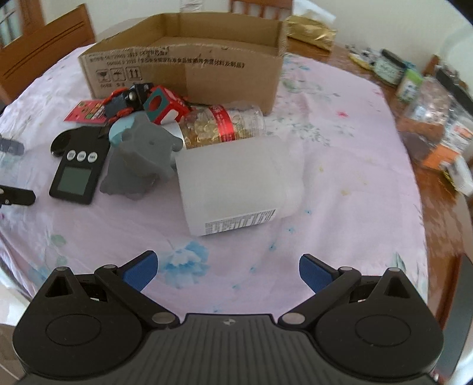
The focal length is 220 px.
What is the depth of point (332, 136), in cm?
23.3
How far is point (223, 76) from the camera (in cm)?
19.9
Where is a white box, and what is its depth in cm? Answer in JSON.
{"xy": [236, 181], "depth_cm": 14.9}
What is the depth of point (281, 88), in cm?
27.8
